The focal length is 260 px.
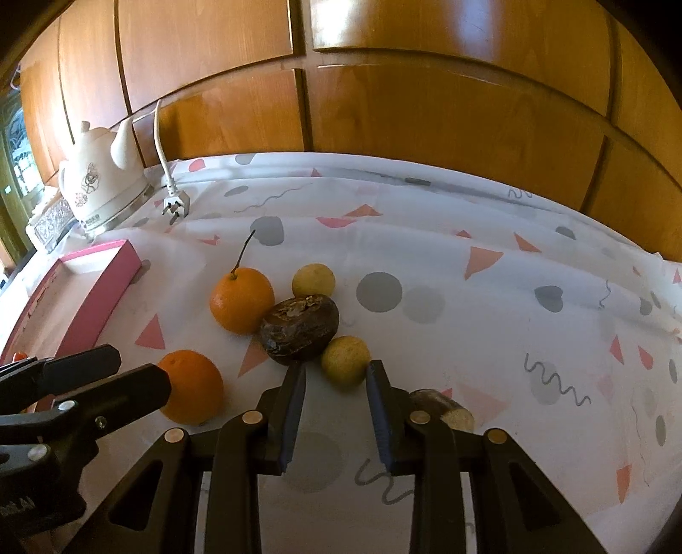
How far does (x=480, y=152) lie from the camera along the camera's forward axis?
0.777ft

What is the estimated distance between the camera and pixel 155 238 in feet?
0.68

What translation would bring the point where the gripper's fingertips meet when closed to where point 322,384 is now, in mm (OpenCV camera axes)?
(-8, 10, 5)

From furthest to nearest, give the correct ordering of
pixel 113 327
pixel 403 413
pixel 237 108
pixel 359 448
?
pixel 237 108 > pixel 113 327 > pixel 359 448 > pixel 403 413

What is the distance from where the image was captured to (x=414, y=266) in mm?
179

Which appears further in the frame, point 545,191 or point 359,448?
point 545,191

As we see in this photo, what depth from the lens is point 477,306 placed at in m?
0.16

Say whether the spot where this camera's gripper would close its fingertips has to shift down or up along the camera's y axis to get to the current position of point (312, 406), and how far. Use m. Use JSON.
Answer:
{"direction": "down", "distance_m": 0.019}

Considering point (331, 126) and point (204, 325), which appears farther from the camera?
point (331, 126)

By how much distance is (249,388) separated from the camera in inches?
5.21

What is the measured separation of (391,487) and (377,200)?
238mm

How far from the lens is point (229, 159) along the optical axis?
0.981 feet

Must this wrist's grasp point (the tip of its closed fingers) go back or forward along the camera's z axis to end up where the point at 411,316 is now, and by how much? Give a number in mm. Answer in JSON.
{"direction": "forward", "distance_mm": 30}

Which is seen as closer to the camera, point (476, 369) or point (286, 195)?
point (476, 369)

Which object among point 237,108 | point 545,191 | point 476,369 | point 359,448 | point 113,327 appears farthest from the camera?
point 237,108

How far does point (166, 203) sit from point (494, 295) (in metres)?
0.35

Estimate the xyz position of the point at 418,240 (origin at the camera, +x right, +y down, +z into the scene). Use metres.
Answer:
(0.058, -0.040, 0.173)

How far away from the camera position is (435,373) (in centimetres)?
13.4

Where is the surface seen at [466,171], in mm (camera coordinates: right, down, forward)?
(157, -151, 260)

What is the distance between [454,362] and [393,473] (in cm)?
9.1

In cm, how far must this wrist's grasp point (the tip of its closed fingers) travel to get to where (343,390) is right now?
1.3

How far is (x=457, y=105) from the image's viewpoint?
208mm

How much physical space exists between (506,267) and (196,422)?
0.706 ft

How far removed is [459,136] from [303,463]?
331 millimetres

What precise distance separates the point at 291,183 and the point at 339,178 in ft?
0.18

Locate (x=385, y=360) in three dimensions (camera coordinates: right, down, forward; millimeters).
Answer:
(29, 35, 142)

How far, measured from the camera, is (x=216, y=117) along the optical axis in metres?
0.29
